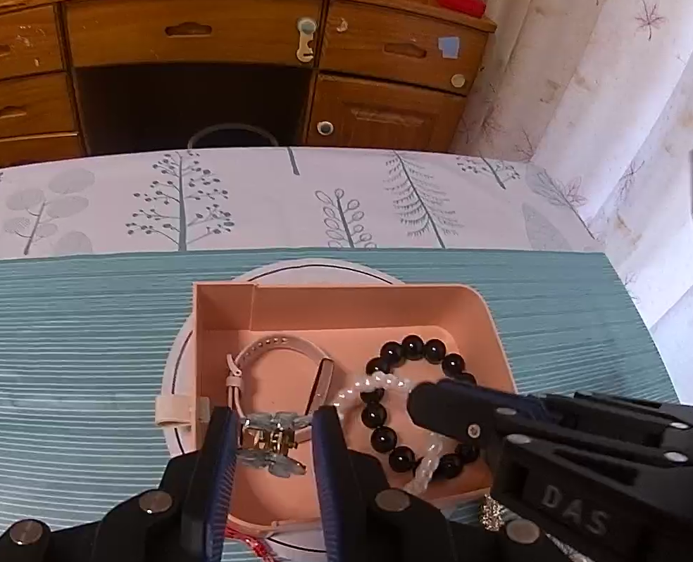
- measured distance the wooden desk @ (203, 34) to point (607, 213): 74 cm
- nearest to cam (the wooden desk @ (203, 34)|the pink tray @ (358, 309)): the pink tray
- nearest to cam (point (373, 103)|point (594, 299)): point (594, 299)
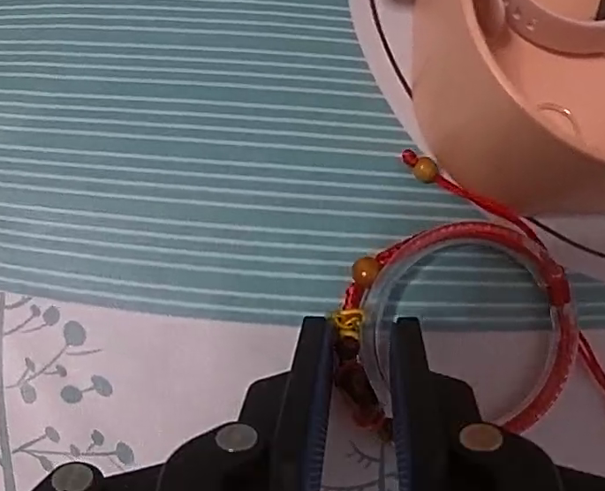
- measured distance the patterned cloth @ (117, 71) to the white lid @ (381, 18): 8 cm
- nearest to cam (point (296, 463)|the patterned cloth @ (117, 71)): point (296, 463)
